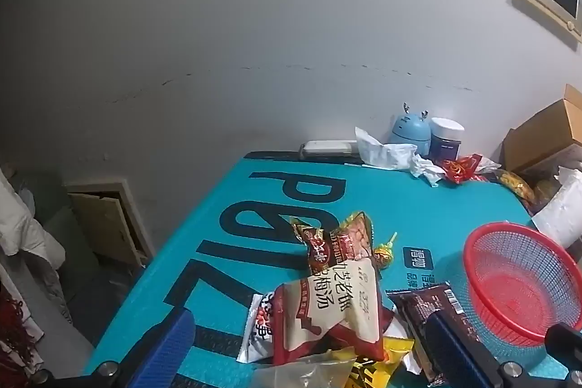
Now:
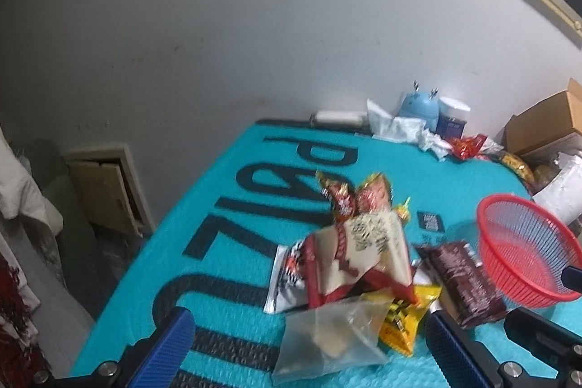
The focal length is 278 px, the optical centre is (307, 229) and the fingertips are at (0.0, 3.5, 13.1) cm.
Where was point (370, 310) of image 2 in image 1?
[330, 370]
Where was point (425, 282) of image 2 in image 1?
[399, 334]
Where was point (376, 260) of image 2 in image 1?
[340, 317]
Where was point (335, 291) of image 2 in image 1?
[298, 347]
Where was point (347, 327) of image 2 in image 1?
out of view
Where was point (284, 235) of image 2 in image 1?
[262, 281]
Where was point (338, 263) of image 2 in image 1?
[300, 321]
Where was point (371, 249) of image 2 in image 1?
[333, 307]
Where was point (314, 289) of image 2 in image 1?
[280, 344]
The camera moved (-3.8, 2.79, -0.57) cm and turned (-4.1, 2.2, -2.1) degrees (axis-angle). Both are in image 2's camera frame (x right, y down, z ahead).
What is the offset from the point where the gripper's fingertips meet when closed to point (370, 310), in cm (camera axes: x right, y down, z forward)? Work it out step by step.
Match in image 1: (330, 370)
Lens distortion: significant, but it mostly cancels in the depth
Corrected for the turn = (330, 370) rotated by (4.1, -2.2, 2.1) degrees = (314, 346)
Parallax in x = 314 - 370 = -56 px
Pixels from centre = 314 - 307 = 7 px
Depth = (focal length * move right - pixels from centre * move ahead) / parallax = (278 * (-3.8) - 7 * (-0.57)) / (-56) = (-1056.4 - (-3.99)) / (-56) = -1052.41 / (-56) = 18.8 cm
Right of the camera ≈ 4.5 cm
Down from the camera ≈ 5.7 cm
From the fingertips = (right, down, depth) - fingertips = (4.5, 5.7, 18.8) - (0.0, 3.5, 13.1) = (4.5, 2.2, 5.7) cm
If I closed now, would that point be between the fingertips? no
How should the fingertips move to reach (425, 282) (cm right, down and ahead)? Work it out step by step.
Match in image 1: (399, 334)
Lens distortion: significant, but it mostly cancels in the depth
Corrected for the turn = (399, 334) rotated by (4.1, -2.2, 2.1) degrees = (382, 314)
Parallax in x = 382 - 425 = -43 px
Pixels from centre = 382 - 307 = 75 px
Depth = (focal length * move right - pixels from centre * move ahead) / parallax = (278 * (-3.8) - 75 * (-0.57)) / (-43) = (-1056.4 - (-42.75)) / (-43) = -1013.65 / (-43) = 23.6 cm
Right of the camera ≈ 10.9 cm
Down from the camera ≈ 4.9 cm
From the fingertips = (right, down, depth) - fingertips = (10.9, 4.9, 23.6) - (0.0, 3.5, 13.1) = (10.9, 1.4, 10.5) cm
If I closed now, would that point be between the fingertips? no
